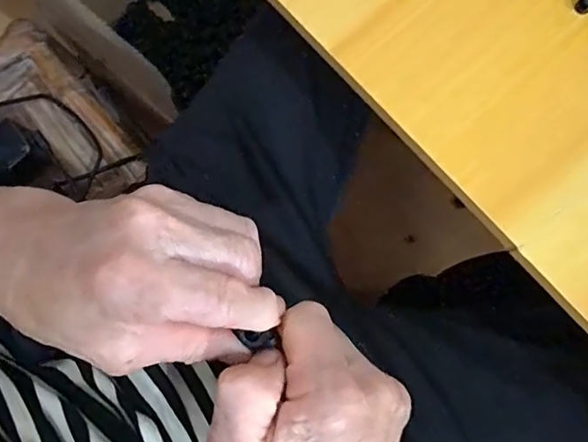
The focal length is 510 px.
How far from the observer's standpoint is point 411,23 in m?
0.326

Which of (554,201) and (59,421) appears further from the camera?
(554,201)

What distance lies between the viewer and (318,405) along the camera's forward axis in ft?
0.640

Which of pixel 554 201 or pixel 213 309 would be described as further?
pixel 554 201

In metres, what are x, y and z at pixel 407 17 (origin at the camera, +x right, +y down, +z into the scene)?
(0.073, -0.130, 0.327)

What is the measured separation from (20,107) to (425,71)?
51.8 cm

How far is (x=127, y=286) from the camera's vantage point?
170mm

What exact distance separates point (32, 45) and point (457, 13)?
20.38 inches

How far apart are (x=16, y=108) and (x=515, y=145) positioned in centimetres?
57.4

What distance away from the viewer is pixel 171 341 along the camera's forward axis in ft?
0.675

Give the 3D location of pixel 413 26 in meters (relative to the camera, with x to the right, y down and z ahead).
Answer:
(0.076, -0.124, 0.326)

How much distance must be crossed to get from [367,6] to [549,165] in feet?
0.494

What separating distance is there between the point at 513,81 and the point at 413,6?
7.9cm

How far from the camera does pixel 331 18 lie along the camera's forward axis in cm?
32.8

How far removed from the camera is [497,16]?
1.075 feet

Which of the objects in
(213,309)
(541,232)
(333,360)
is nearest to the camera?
(213,309)

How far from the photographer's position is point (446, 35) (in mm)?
324

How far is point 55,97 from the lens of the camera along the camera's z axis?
61.2cm

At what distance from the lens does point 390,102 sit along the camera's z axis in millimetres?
317

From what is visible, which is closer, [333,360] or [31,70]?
[333,360]

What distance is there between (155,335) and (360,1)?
0.811 ft

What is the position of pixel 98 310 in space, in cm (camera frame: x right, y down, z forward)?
(-6.9, 3.2, 17.7)

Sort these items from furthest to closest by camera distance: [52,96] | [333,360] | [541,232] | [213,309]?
[52,96], [541,232], [333,360], [213,309]
